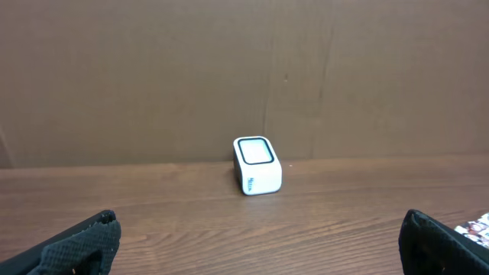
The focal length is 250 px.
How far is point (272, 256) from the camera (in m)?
0.396
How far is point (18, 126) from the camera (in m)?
0.590
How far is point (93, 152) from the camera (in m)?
0.637
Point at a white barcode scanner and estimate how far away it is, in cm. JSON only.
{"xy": [257, 164], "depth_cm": 53.5}
